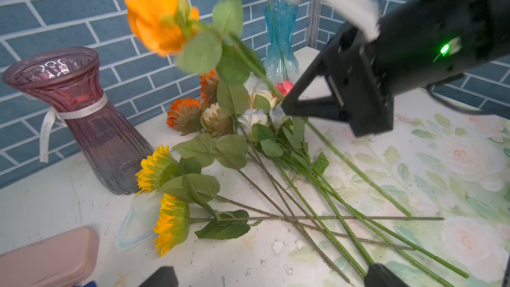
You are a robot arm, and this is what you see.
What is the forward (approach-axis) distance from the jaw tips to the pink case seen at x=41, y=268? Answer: Around 4.5 in.
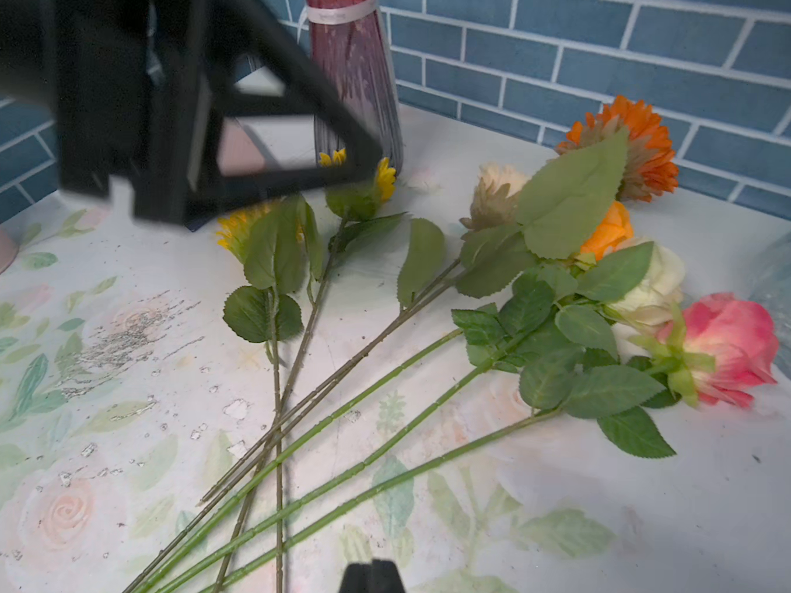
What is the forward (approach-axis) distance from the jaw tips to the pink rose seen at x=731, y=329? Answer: Around 7.1 in.
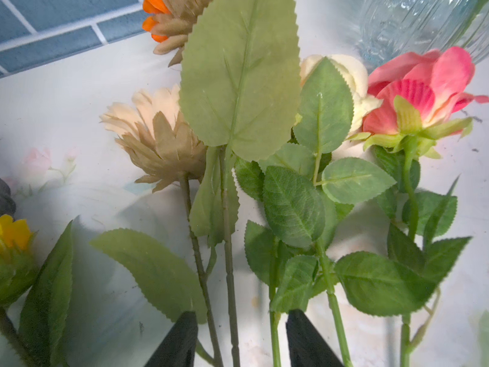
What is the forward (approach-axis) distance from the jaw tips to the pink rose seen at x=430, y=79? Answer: Around 3.5 in.
